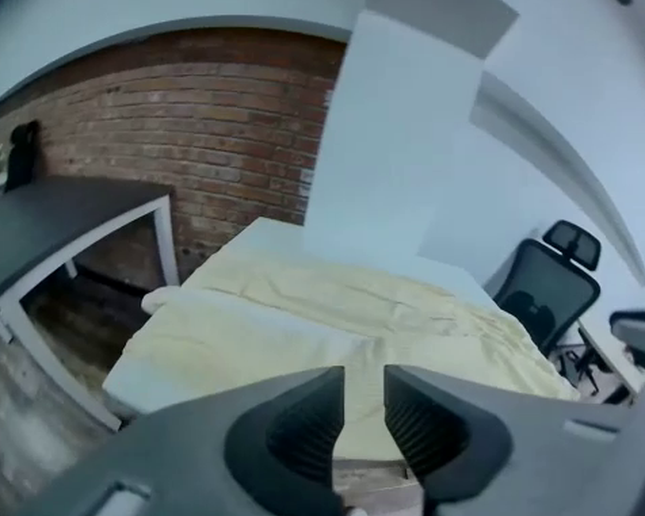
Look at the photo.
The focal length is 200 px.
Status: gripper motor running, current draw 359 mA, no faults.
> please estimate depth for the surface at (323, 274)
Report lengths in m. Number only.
0.45
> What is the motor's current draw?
The motor's current draw is 359 mA.
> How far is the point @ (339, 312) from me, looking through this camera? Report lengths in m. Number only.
0.35
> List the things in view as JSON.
["gripper", "cloth", "white table", "dark-topped desk", "office chairs", "brick wall", "white wall", "floor"]
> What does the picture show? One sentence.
A gripper faces a white table with a pale yellow cloth spread over it, in a room with a brick wall and office chairs.
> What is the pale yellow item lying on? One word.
Table
